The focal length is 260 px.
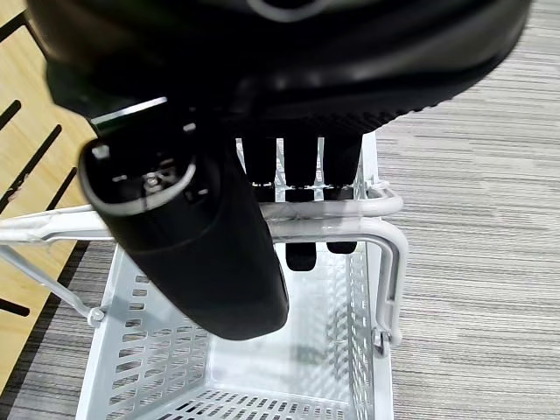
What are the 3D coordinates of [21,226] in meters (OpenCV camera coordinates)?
(-0.128, 0.004, 0.129)

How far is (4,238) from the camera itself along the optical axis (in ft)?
0.435

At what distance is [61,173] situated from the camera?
0.592 m

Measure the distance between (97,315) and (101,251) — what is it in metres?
0.547

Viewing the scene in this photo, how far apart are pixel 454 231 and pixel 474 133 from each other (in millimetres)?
461

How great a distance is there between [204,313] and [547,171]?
115.5 cm

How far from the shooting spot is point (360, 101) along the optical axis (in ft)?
0.179

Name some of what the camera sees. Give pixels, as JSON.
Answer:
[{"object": "white basket", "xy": [385, 263]}]

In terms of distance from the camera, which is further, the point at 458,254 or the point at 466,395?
the point at 458,254

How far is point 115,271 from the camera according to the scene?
0.865ft

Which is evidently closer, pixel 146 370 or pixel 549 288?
pixel 146 370

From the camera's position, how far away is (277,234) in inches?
3.82

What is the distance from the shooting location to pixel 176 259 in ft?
0.209

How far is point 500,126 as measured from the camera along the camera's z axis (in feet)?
3.129

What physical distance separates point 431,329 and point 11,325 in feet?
2.760

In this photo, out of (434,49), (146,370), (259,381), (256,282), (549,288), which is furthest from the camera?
(549,288)

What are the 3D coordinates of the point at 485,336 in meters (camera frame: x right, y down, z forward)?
(0.441, 0.253, 0.559)

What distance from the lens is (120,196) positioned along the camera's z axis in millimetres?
56
